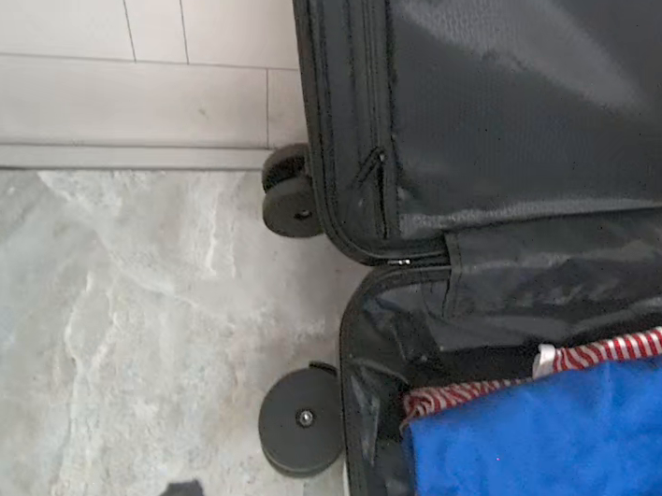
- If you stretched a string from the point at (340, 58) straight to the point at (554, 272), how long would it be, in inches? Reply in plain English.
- The actual distance between the point at (340, 58) and the point at (554, 272) is close to 8.3 inches.
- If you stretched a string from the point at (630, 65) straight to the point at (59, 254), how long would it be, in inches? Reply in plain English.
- The actual distance between the point at (630, 65) and the point at (59, 254) is close to 17.0 inches.
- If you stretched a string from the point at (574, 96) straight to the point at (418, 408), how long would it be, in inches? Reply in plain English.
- The actual distance between the point at (574, 96) and the point at (418, 408) is close to 8.7 inches.
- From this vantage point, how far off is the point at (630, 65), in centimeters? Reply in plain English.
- From the lens, the point at (630, 65) is about 39.6 centimeters away.
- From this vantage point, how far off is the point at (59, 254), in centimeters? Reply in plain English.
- The point at (59, 254) has a depth from the camera of 53.2 centimeters.
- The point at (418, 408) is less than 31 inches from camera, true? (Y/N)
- Y
